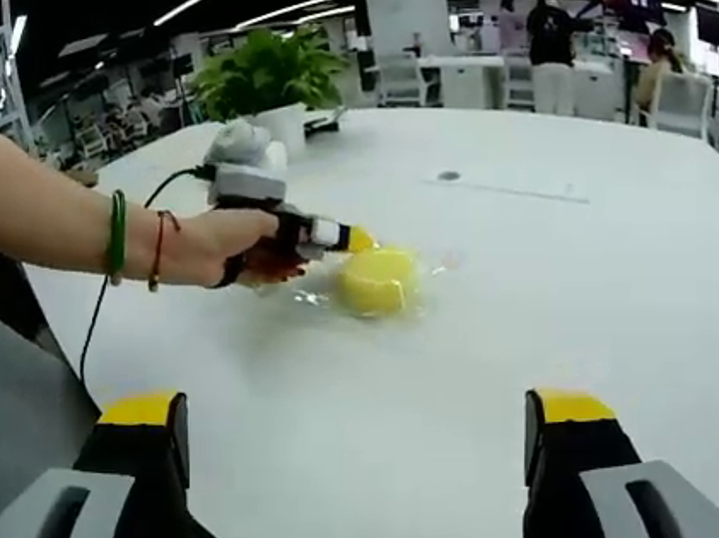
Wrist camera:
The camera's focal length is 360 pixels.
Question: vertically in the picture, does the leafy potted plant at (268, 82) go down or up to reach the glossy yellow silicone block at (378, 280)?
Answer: down

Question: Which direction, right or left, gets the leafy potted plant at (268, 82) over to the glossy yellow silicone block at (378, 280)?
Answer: right

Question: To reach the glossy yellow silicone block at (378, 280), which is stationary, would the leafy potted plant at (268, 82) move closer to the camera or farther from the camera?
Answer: closer

